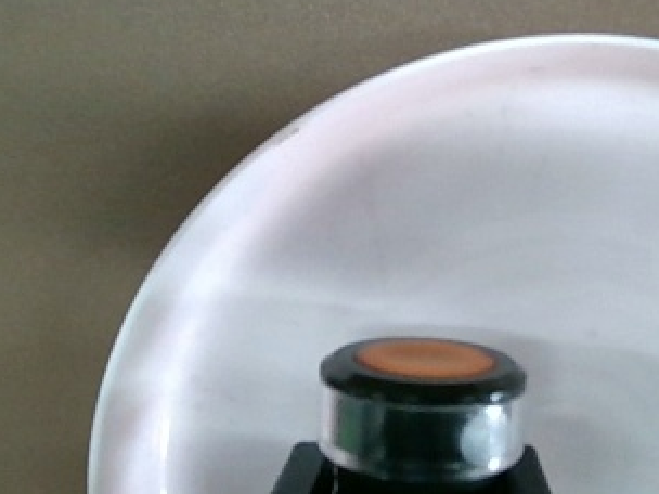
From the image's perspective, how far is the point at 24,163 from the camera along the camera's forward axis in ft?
0.593

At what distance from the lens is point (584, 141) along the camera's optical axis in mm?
158

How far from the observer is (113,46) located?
0.568 ft

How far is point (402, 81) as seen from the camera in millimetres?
154

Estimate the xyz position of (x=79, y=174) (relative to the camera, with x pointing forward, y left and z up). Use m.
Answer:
(0.180, 0.049, 0.015)

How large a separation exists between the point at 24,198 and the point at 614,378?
0.126 metres

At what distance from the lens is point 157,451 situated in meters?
0.180

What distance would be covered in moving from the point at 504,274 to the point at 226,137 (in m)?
0.063

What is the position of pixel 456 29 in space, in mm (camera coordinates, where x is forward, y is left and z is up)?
(165, -25, 44)

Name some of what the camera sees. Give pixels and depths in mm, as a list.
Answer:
- orange switch [421,427]: 137 mm

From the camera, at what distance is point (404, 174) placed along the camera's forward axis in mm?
164

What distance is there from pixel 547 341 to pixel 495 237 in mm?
25

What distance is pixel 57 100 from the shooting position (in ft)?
0.581

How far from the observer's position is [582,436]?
174 millimetres

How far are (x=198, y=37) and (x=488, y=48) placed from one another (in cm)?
5.9

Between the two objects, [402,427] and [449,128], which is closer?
[402,427]

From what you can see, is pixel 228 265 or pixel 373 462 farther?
pixel 228 265

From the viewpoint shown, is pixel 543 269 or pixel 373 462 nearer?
pixel 373 462
